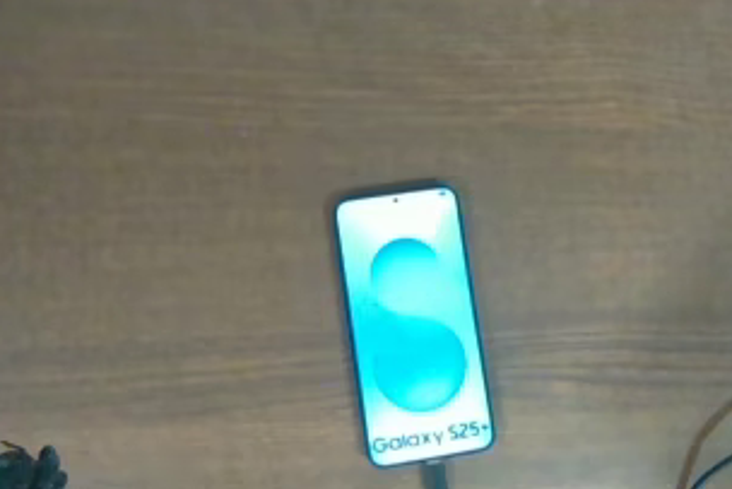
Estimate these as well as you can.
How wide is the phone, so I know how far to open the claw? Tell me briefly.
I'd estimate 0.07 metres.
